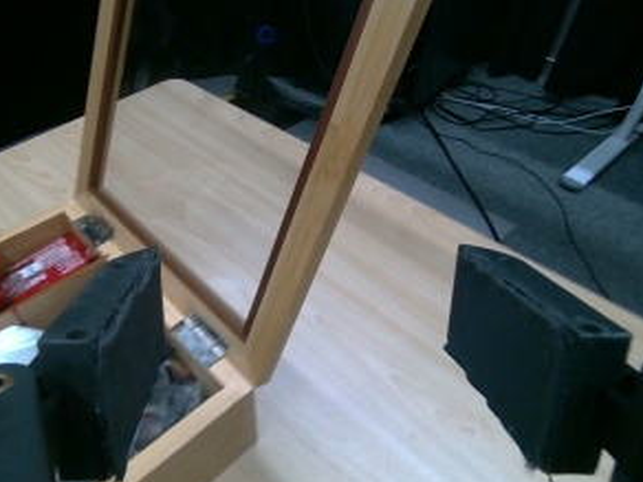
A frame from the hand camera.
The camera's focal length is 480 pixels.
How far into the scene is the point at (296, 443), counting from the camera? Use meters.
0.320 m
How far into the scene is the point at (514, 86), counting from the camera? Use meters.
2.042 m
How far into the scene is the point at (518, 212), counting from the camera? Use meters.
1.494 m
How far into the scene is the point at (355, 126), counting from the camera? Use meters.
0.209 m
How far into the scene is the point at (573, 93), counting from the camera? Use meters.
1.967 m
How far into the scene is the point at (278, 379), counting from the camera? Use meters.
0.352 m
